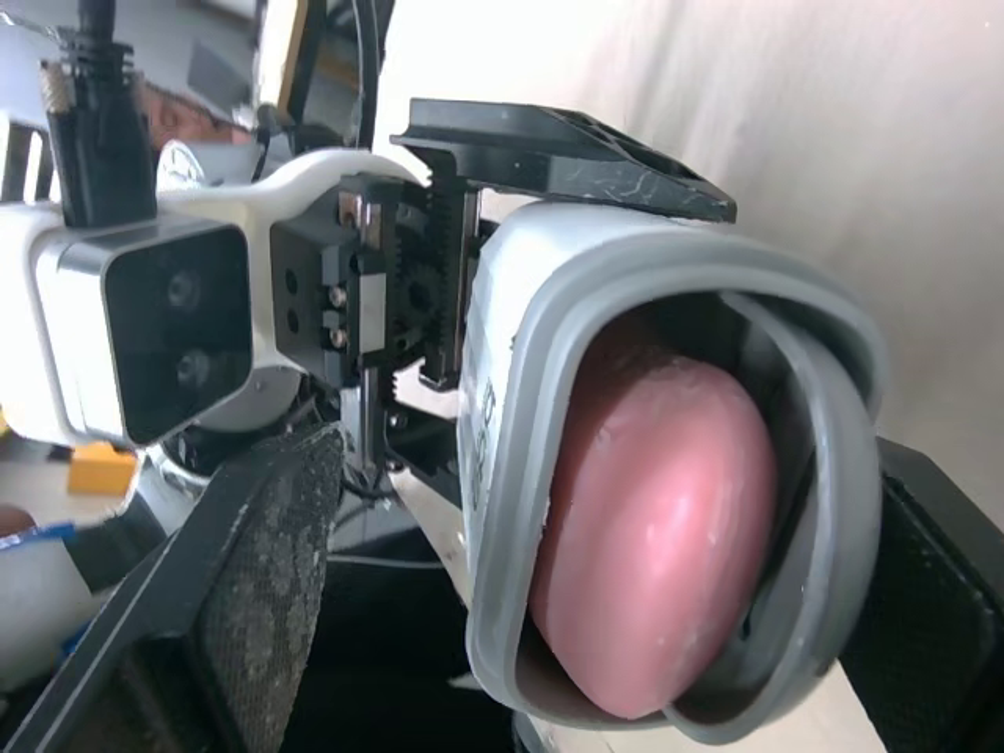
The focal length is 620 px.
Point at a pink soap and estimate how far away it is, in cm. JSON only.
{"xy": [659, 526], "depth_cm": 6.0}
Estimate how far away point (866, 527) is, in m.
0.06
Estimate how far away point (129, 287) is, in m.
0.11
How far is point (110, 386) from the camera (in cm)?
10.9
